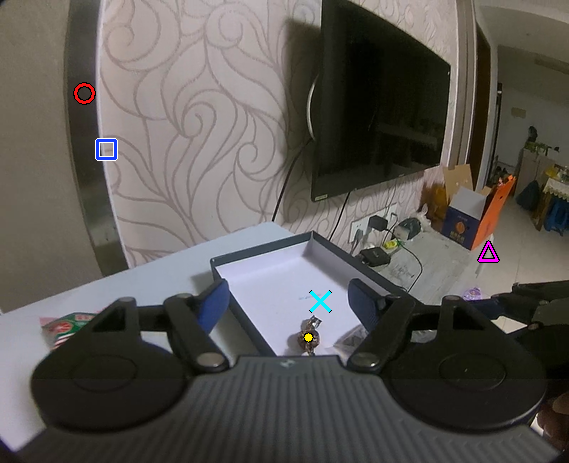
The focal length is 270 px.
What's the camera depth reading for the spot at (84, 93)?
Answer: approximately 27.3 cm
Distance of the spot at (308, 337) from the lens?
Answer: approximately 25.0 cm
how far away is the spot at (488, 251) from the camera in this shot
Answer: approximately 126.6 cm
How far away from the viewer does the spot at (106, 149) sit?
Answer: approximately 37.7 cm
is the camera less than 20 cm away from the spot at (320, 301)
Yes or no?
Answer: no
